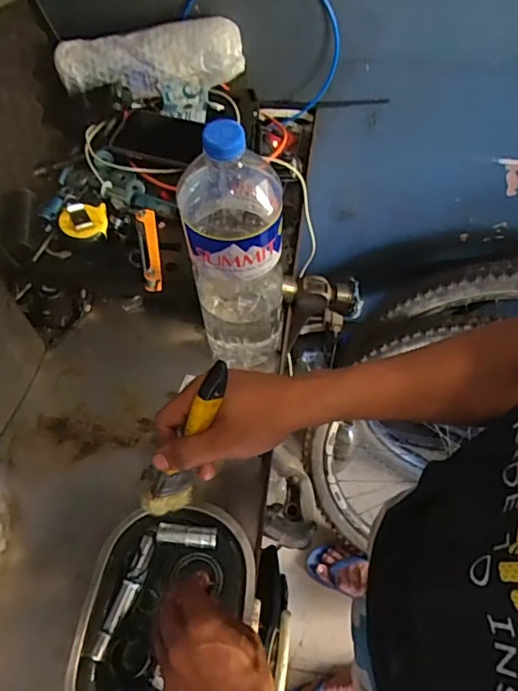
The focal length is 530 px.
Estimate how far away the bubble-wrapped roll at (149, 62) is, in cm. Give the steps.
Edge pixels: (59, 77), (243, 46)
Actual size across the line of sight ≈ 25.7 cm
Size in the image = sqrt((243 - 59)^2 + (77 - 46)^2) = 187 px
Depth = focal length * actual size / size in the image = 530 * 25.7 / 187 = 72.8 cm
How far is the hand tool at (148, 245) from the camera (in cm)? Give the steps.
Edge pixels: (144, 209), (154, 293)
Actual size across the line of sight ≈ 10.2 cm
Size in the image = sqrt((154 - 144)^2 + (293 - 209)^2) = 85 px
Depth = focal length * actual size / size in the image = 530 * 10.2 / 85 = 63.6 cm
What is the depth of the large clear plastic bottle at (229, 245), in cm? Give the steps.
Edge pixels: (232, 120), (230, 367)
Actual size across the line of sight ≈ 24.4 cm
Size in the image = sqrt((232 - 230)^2 + (367 - 120)^2) = 247 px
Depth = focal length * actual size / size in the image = 530 * 24.4 / 247 = 52.4 cm
